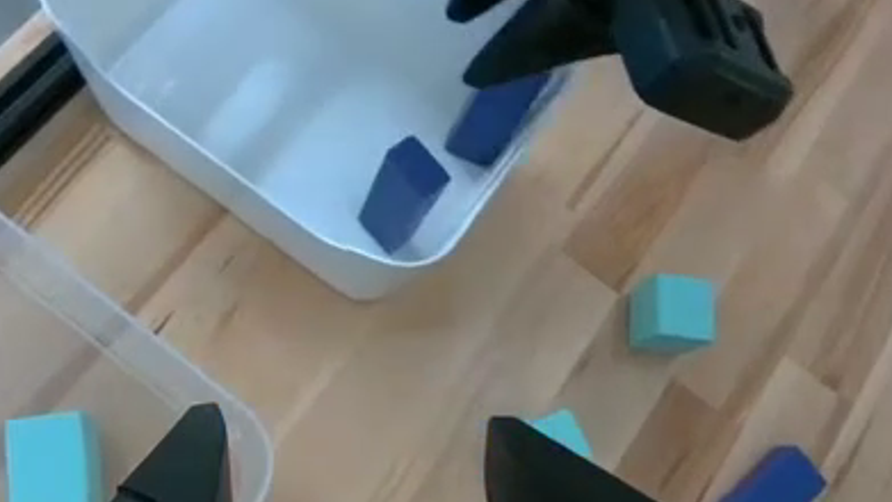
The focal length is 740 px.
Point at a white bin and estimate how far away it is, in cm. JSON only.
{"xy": [268, 46], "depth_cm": 38.0}
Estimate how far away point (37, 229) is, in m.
0.344
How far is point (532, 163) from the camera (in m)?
0.390
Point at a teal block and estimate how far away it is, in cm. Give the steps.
Position in the image: (55, 468)
Edges: (8, 480), (101, 473)
Span in pixels = √((101 - 8)² + (480 - 473)²) = 93 px
Real span ≈ 3.5 cm
Distance from the camera = focal length · real span / span in pixels = 740 · 3.5 / 93 = 27.8 cm
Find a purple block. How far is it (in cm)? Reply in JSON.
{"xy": [409, 183], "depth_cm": 29.2}
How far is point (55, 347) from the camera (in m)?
0.331
